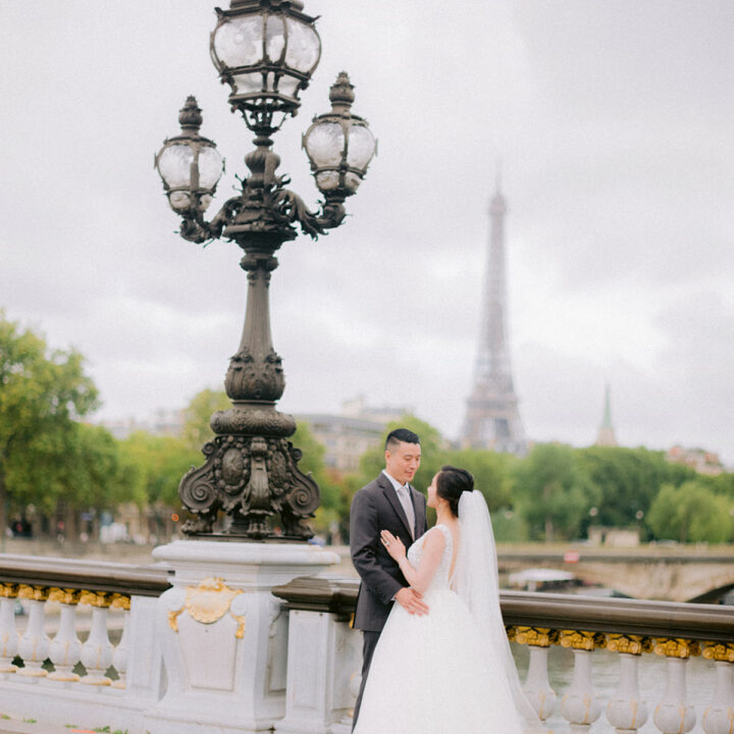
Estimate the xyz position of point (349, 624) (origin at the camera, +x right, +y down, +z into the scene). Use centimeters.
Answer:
(-11, 156, 729)

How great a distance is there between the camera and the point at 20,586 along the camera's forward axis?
29.1ft

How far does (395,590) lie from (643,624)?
4.31 ft

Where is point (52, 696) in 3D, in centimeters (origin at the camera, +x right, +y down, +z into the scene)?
(-220, 231, 844)

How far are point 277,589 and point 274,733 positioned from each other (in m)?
0.87

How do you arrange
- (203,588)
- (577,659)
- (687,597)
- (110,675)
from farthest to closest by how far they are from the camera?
(687,597), (110,675), (203,588), (577,659)

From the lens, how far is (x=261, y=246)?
7977 mm

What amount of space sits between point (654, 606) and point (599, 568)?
68804 mm

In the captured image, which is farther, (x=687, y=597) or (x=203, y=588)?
(x=687, y=597)

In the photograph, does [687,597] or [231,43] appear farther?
[687,597]

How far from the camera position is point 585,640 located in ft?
21.1

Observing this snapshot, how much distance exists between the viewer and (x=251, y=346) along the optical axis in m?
7.90

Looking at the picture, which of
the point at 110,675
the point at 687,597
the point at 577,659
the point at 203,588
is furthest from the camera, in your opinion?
the point at 687,597

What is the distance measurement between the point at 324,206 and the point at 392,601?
9.42 ft

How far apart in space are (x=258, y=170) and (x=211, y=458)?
197cm

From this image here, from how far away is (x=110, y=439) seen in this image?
63.9 m

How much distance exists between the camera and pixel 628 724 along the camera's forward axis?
6105 mm

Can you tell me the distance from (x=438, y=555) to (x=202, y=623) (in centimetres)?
231

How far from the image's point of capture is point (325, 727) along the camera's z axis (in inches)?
282

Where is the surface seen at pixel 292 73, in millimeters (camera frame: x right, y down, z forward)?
(-494, -1930, 7941)

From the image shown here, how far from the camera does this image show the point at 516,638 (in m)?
6.70

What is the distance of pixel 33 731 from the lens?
816 centimetres
